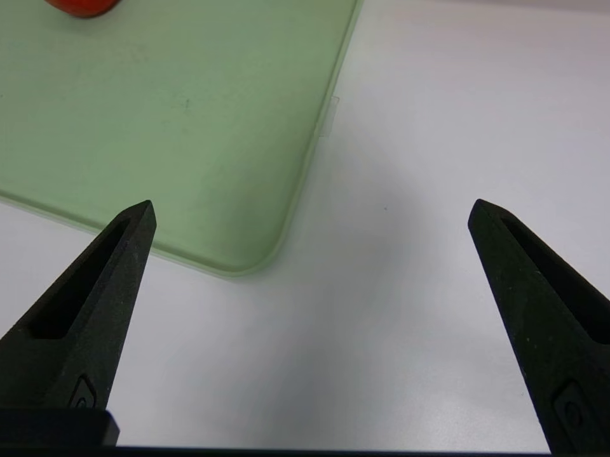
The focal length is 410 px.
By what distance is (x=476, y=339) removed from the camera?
243 mm

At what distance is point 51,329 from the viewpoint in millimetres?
76

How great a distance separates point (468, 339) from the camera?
244 mm

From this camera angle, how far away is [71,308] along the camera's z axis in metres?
0.081

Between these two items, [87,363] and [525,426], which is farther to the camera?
[525,426]

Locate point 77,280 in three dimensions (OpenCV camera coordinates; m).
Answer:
(-0.048, 0.011, 0.084)

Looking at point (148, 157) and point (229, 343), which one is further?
point (148, 157)

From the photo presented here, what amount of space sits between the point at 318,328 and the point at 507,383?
10.9 centimetres

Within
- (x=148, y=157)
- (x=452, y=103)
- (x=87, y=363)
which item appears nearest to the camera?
(x=87, y=363)

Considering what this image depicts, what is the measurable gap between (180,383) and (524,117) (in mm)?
277

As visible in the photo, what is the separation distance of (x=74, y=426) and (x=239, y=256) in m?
0.224

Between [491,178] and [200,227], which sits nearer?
[491,178]

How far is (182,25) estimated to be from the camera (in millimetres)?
324

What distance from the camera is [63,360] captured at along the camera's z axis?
65 mm

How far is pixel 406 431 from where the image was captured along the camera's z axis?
23.8 centimetres

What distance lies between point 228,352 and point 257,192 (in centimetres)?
10.9

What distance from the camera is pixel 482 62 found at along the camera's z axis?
0.278 meters

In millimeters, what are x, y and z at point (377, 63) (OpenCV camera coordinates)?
(50, -115, 290)

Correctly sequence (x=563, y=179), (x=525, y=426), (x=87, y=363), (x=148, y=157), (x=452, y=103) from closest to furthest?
(x=87, y=363)
(x=525, y=426)
(x=563, y=179)
(x=452, y=103)
(x=148, y=157)

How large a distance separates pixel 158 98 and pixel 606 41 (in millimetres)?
303

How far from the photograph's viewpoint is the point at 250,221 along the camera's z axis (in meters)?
0.280

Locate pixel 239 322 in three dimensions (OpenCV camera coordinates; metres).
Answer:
(-0.043, 0.062, 0.268)

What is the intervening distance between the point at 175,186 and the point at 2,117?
0.186 m
